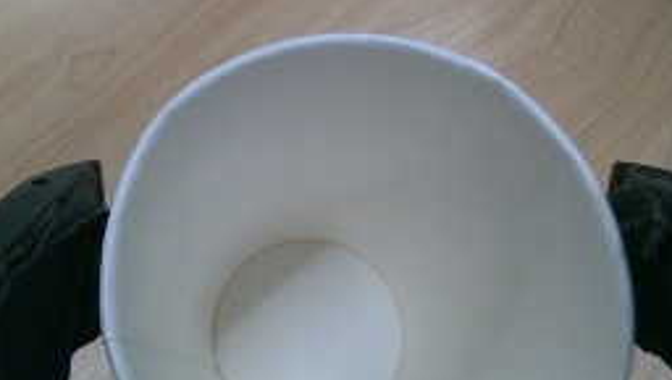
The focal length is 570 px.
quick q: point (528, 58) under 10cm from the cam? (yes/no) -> No
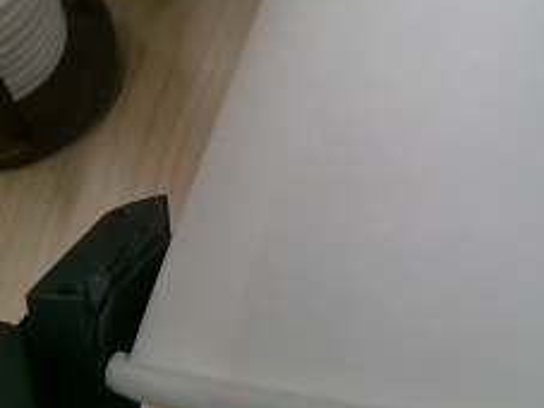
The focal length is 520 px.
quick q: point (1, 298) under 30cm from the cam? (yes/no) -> Yes
